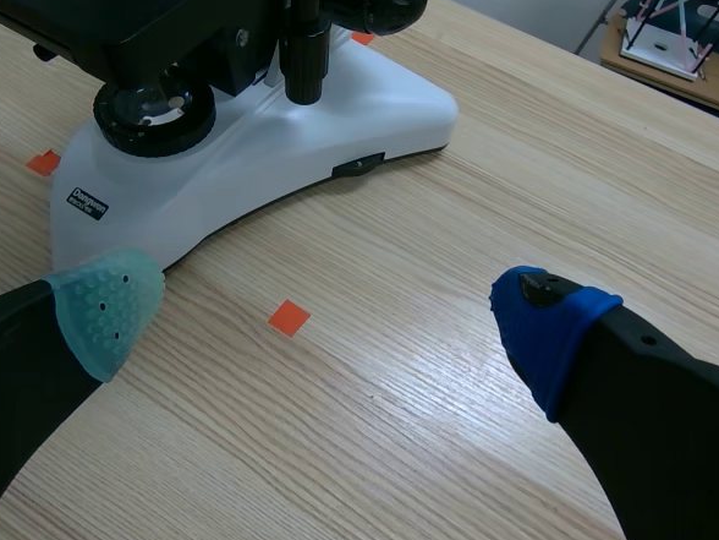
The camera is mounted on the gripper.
How much distance separates the camera from the spot at (29, 497)?
24.0 centimetres

How much distance separates the camera from the spot at (561, 511)?
26.2 centimetres

How much distance separates the camera from the spot at (556, 98)?
43.8 centimetres

How much distance separates the camera from the spot at (33, 299)?
8.6 centimetres

How much distance separates the camera from the spot at (695, 410)?
6.7 centimetres

